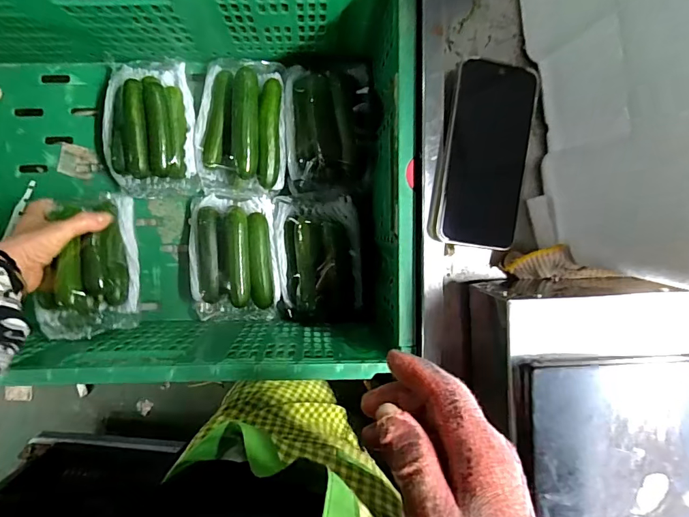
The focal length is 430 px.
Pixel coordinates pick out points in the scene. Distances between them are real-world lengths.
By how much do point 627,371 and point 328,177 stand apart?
392 mm

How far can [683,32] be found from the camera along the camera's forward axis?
240 mm

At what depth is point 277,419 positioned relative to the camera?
425 mm

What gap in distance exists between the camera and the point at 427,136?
0.396m

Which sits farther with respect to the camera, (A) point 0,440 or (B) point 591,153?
(A) point 0,440

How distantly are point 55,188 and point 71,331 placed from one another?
22.5 cm

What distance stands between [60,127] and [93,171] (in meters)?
0.072

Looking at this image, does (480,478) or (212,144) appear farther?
(212,144)

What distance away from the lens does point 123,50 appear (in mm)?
530

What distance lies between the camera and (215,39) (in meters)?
0.547

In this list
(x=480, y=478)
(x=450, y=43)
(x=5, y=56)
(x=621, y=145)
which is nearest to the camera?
(x=480, y=478)

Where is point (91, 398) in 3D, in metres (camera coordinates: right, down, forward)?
(-0.739, 0.408, 1.206)

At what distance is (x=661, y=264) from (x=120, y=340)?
53.2 cm

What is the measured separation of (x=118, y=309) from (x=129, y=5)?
0.337 meters

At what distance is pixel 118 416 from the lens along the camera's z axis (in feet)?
3.960

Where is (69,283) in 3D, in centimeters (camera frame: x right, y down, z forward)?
(-30.5, 2.7, 45.7)

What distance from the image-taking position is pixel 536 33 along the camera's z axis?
38.7 centimetres

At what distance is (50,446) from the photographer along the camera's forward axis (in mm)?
1047

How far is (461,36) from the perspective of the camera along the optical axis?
403 mm

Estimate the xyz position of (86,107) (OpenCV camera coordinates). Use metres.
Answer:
(-0.362, -0.212, 0.580)

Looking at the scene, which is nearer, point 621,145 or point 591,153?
point 621,145

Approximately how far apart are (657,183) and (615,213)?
4.9 centimetres

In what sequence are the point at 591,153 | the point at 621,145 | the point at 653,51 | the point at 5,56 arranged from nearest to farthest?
the point at 653,51 < the point at 621,145 < the point at 591,153 < the point at 5,56
